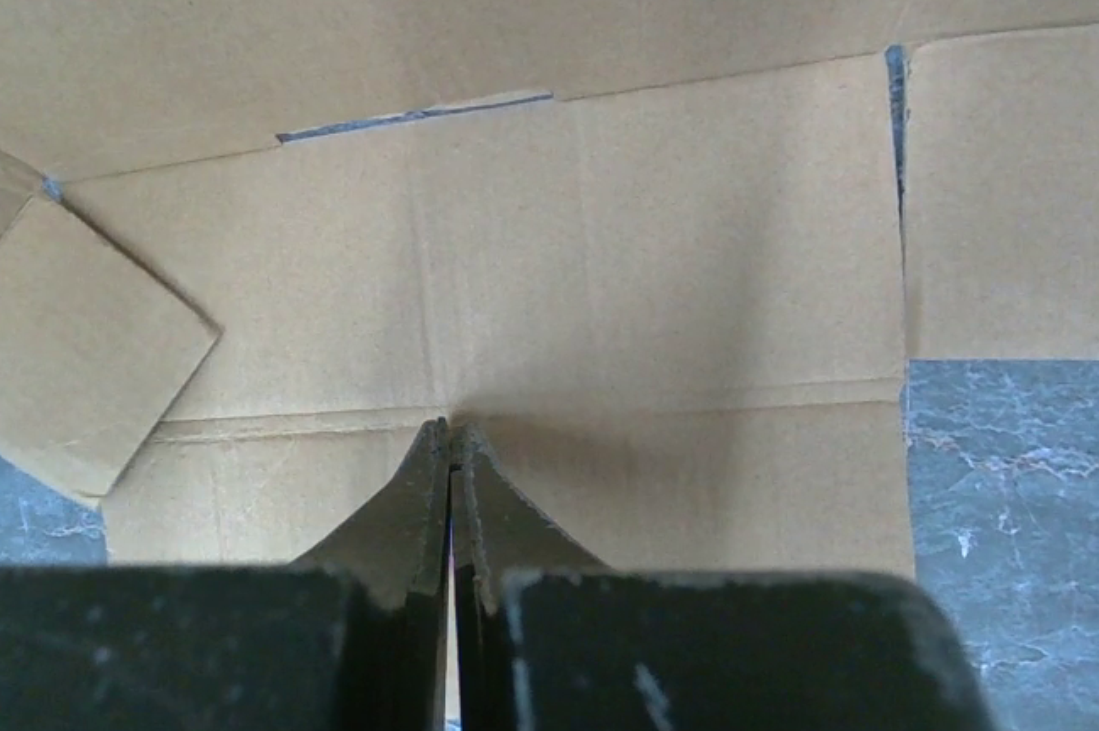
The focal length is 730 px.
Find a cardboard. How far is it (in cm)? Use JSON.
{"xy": [1043, 188], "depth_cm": 12.7}
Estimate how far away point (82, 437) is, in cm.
17.2
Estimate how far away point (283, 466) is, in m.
0.17
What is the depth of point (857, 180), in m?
0.13
